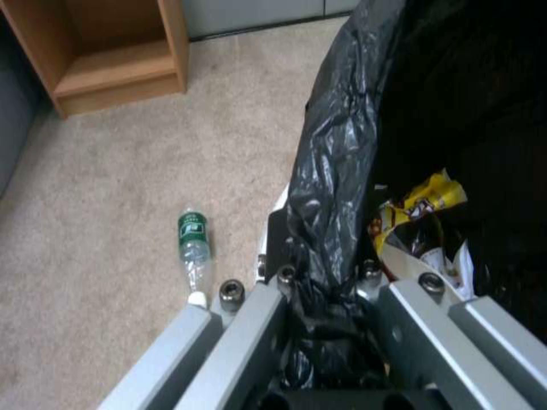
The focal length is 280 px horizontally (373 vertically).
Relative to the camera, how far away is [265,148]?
0.701 m

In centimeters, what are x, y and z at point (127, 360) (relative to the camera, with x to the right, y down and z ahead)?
(-23.0, 17.6, 44.5)

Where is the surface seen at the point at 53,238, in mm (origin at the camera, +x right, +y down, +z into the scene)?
(-471, 41, 601)

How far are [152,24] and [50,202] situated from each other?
610 mm

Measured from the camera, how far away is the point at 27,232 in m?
0.618

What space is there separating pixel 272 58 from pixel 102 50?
584 mm

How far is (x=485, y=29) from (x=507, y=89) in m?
0.038

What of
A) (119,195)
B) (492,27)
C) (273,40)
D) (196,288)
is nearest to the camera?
(492,27)

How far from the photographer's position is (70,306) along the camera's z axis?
20.00 inches

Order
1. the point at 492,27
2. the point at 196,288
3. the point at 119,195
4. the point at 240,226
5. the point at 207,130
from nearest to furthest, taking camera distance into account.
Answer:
the point at 492,27 → the point at 196,288 → the point at 240,226 → the point at 119,195 → the point at 207,130

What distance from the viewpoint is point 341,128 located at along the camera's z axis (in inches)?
3.93

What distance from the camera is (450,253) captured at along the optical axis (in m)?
0.246

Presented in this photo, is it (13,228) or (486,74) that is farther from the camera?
(13,228)

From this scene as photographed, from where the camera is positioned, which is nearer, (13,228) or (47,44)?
(13,228)

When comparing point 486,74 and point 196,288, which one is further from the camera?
point 196,288

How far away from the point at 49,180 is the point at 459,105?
86.7 cm

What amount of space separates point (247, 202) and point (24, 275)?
1.480 ft

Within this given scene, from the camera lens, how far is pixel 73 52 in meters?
0.933

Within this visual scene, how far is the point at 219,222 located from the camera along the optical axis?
58.1cm

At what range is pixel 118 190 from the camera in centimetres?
66.6

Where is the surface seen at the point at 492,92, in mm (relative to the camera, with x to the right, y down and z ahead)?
(135, -56, 173)

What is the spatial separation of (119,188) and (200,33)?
634 millimetres

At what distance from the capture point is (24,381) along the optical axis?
1.456 feet
